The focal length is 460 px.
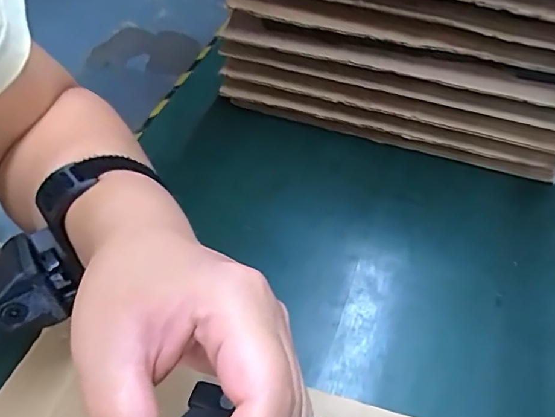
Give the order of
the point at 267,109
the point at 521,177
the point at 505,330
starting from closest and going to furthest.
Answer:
the point at 505,330
the point at 521,177
the point at 267,109

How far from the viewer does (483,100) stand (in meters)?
0.333

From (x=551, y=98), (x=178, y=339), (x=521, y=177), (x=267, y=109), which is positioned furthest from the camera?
(x=267, y=109)

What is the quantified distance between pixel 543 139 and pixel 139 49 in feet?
5.370

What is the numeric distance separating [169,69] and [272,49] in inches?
55.75

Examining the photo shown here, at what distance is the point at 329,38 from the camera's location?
355 millimetres

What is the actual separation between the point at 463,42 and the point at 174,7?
1581mm

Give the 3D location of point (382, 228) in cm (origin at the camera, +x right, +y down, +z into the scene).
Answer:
(8.4, 1.6, 35.3)

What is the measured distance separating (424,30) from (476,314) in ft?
0.673

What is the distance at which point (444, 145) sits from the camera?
37.4 centimetres

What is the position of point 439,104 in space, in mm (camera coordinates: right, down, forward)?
(128, -82, 351)

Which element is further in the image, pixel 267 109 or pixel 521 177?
pixel 267 109

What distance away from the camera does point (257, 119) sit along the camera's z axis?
1.399 ft

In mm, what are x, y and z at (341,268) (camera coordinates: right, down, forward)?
(48, 44, 332)

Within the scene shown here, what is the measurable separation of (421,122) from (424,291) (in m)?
0.142

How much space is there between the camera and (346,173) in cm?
39.3

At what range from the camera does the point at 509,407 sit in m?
0.250

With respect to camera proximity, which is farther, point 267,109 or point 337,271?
point 267,109

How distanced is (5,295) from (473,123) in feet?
1.066

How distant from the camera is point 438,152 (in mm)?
382

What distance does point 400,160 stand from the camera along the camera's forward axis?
1.293ft

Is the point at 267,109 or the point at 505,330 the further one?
the point at 267,109

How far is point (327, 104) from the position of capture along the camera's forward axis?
0.391 m
